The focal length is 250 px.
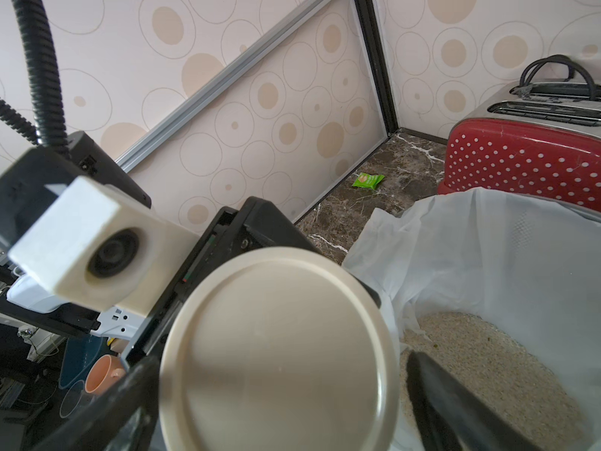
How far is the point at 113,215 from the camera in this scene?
74 millimetres

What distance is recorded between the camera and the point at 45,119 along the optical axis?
0.096 meters

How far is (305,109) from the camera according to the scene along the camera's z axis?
723mm

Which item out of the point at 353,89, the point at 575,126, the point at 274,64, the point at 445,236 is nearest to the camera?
the point at 445,236

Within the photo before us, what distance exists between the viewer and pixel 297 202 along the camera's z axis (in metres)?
0.856

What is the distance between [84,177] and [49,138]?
0.043 meters

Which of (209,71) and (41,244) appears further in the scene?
(209,71)

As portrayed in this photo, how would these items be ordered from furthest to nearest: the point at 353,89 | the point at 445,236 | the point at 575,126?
the point at 353,89, the point at 575,126, the point at 445,236

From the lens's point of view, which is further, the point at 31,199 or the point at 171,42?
the point at 171,42

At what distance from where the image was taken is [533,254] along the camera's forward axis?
28.6 centimetres

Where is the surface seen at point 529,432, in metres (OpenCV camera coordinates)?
(0.291, 0.246, 0.342)

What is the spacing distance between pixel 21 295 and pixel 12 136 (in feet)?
1.086

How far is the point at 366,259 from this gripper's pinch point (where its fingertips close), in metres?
0.215

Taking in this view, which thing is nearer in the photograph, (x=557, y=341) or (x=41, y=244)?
(x=41, y=244)

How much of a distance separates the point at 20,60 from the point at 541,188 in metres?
0.897

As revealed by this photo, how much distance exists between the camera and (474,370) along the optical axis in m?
0.401

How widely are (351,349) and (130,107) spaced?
24.75 inches

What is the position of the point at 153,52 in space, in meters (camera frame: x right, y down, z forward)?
(-0.300, -0.329, 0.492)

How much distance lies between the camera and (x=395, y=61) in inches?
28.58

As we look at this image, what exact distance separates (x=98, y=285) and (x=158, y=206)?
24.73 inches

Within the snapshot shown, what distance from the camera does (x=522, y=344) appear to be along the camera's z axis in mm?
397

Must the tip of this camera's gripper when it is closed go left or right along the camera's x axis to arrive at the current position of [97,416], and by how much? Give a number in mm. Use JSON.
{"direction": "left", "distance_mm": 47}

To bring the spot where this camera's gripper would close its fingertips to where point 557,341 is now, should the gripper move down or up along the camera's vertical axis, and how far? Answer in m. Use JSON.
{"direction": "down", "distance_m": 0.081}

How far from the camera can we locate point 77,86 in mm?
454

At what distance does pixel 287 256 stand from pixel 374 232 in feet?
0.726

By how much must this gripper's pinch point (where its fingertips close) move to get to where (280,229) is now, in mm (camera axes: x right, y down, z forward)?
(-6, -48, 49)

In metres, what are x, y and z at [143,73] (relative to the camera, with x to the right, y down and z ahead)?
(-0.326, -0.292, 0.498)
